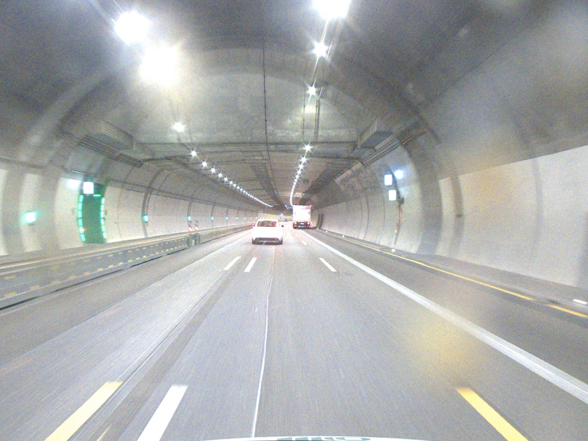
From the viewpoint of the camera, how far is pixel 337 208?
64.1 m

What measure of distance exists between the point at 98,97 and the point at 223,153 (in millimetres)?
12226

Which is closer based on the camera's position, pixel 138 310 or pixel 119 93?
pixel 138 310

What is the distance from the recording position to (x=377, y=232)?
37.3m

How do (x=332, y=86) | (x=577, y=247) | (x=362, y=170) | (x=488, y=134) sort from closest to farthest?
1. (x=577, y=247)
2. (x=488, y=134)
3. (x=332, y=86)
4. (x=362, y=170)

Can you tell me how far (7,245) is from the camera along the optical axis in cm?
2148

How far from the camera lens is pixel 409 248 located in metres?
27.4

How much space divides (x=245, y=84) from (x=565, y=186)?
54.8ft

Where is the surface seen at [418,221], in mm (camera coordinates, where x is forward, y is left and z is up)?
(26727, -5624, -47)

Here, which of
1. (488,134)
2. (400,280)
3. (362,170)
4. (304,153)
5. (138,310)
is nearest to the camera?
(138,310)

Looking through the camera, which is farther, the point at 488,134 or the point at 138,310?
the point at 488,134

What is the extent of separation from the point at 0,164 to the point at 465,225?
16.7 metres

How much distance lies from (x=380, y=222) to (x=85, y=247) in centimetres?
1765

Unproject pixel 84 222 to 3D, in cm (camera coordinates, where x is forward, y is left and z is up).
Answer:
(3142, 1112, -12)

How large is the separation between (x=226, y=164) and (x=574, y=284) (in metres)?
31.5

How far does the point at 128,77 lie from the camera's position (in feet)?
78.8

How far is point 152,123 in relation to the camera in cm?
2966

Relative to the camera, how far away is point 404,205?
29833 mm

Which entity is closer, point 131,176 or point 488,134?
point 488,134

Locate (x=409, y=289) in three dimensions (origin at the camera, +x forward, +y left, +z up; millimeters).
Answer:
(13247, -2589, -1462)

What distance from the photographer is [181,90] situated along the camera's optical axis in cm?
2763

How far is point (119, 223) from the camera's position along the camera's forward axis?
3507 cm

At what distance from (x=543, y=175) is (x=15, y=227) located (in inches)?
725
